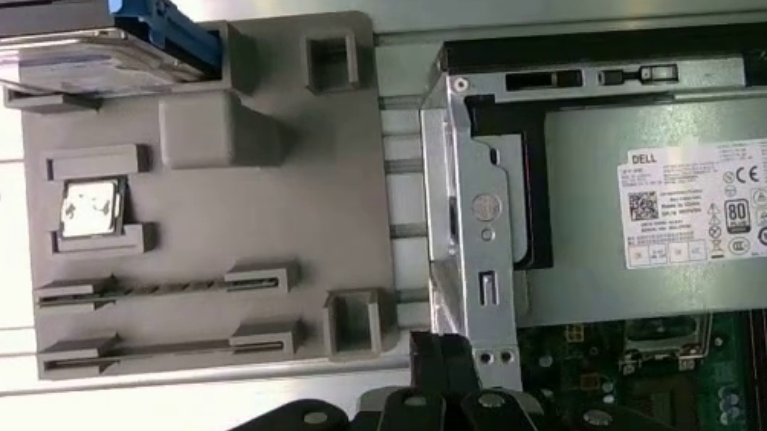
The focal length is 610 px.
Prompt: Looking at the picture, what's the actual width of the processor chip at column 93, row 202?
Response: about 36 mm

